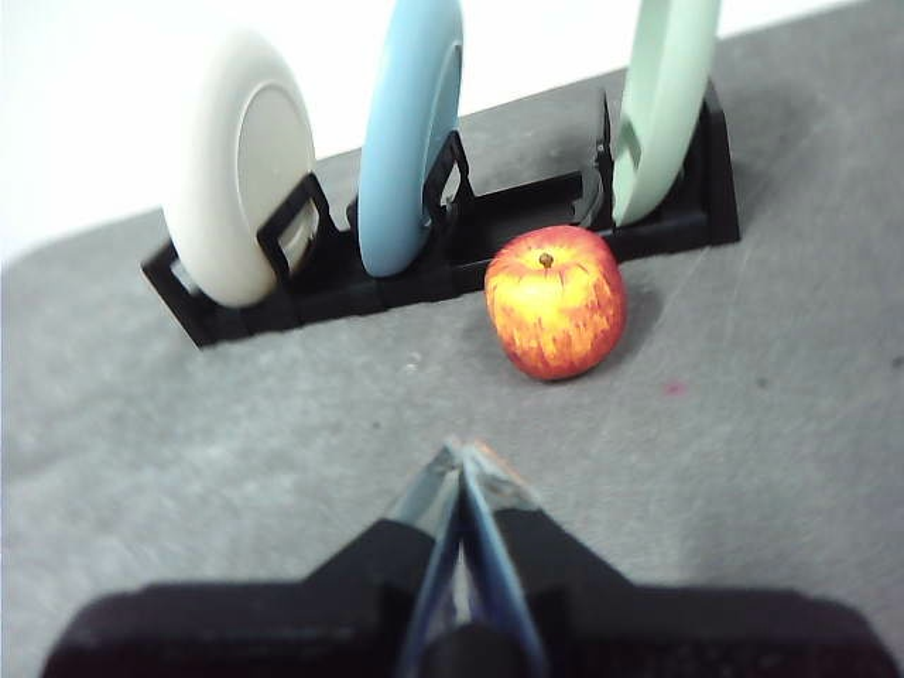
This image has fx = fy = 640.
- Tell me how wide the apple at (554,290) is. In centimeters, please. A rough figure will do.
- 6 centimeters.
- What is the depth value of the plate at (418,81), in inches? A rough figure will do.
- 14 inches.
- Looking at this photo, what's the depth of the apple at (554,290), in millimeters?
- 291 millimeters.
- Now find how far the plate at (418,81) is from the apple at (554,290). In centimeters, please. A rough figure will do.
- 14 centimeters.
